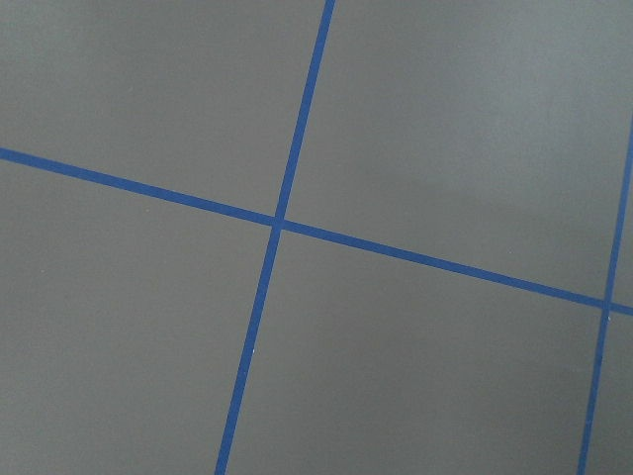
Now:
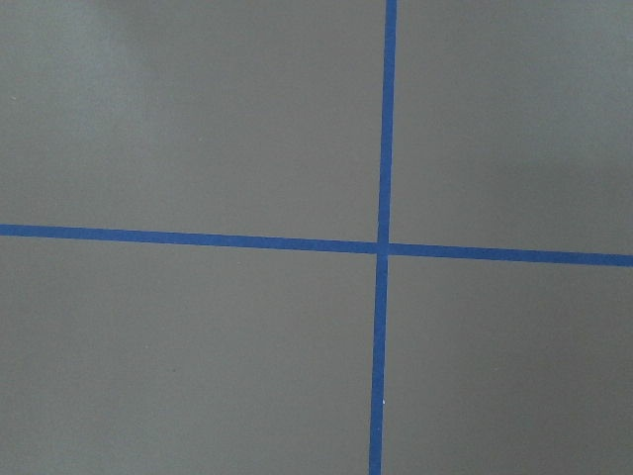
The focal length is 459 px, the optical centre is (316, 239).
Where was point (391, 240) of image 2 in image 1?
[286, 218]
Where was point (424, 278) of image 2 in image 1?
[307, 254]
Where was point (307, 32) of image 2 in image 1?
[249, 18]
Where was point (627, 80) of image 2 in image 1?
[493, 130]
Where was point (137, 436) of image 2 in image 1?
[18, 352]
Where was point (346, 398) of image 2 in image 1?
[222, 343]
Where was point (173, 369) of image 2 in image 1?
[65, 295]
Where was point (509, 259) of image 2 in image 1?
[377, 251]
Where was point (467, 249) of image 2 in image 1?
[346, 237]
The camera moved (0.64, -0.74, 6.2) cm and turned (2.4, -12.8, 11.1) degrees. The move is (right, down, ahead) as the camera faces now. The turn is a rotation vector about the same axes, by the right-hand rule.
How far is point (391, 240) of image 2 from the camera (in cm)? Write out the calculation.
In image 1: (286, 218)
Lens distortion: small
With the camera's turn undone = (286, 218) rotated by (-2.4, 12.8, -11.1) degrees = (387, 233)
Parallax in y = 233 - 240 = -7 px, too small to triangulate
Estimated depth: about 39.9 cm
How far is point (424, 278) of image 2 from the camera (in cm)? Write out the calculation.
In image 1: (307, 254)
Lens distortion: small
With the camera's turn undone = (307, 254) rotated by (-2.4, 12.8, -11.1) degrees = (415, 265)
Parallax in y = 265 - 278 = -13 px
Pixels from centre = 265 - 239 = 26 px
Depth = (focal length * move down - pixels from centre * move ahead) / parallax = (459 * (-0.74) - 26 * 6.2) / (-13) = (-339.66 - 161.2) / (-13) = -500.86 / (-13) = 38.5 cm
